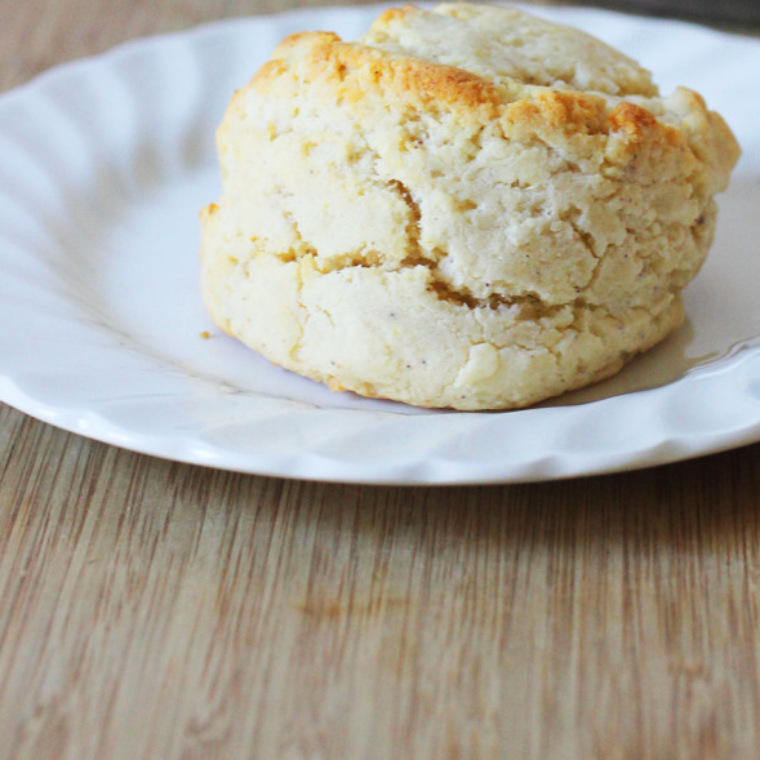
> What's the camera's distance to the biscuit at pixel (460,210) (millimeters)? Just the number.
342
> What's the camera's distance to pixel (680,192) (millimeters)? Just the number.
354
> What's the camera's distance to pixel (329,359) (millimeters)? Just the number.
344
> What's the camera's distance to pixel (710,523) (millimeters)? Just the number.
332
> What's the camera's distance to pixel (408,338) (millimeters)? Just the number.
341
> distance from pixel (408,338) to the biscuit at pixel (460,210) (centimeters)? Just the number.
2
